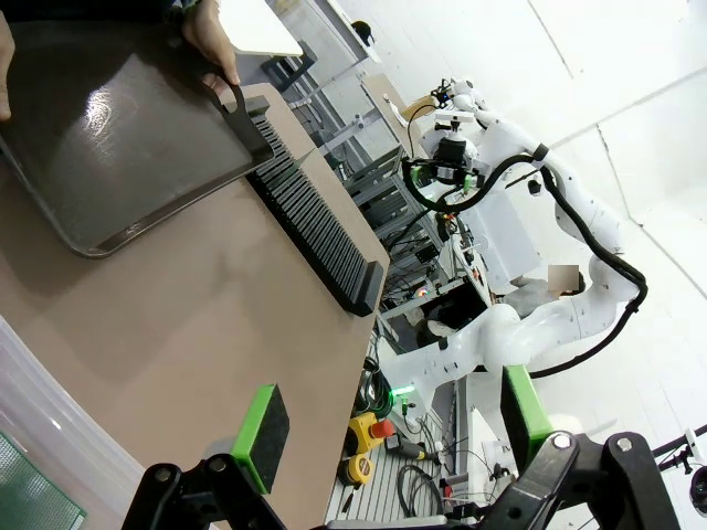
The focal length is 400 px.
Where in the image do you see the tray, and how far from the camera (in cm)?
(112, 123), 38.3 cm

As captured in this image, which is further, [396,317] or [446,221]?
[396,317]

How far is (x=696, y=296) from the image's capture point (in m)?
2.35

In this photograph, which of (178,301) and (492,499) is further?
(492,499)

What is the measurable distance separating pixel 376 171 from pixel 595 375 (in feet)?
7.43

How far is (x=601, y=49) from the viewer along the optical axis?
2990 mm

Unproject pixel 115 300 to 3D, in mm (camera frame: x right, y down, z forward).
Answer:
(-251, 32, 371)

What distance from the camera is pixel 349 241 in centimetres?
89.0

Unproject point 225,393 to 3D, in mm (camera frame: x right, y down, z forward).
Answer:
(-153, 148, 451)

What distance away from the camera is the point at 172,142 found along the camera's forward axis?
0.46 meters

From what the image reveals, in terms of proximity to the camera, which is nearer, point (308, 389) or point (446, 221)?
point (308, 389)

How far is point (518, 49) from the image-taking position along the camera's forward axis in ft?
10.61

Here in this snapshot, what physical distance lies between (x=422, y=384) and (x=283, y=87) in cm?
304.0

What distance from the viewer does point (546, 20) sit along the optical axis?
9.846 feet

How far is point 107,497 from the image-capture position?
254mm

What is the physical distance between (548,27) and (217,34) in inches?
151.17

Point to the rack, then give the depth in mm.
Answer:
[315,226], 789 mm

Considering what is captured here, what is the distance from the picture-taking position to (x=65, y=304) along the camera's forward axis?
12.49 inches

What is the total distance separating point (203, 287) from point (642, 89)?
450.4 centimetres
